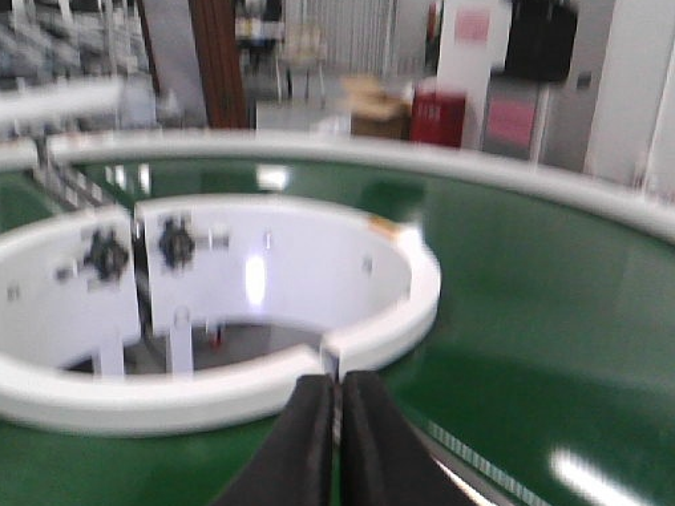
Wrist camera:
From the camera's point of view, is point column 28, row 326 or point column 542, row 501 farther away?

point column 28, row 326

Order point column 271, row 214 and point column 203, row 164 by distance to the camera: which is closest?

point column 271, row 214

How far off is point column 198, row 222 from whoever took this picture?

112.8 centimeters

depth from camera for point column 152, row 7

222.6 centimeters

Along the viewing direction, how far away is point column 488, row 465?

59.5 centimeters

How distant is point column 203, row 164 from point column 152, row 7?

95.8 centimeters

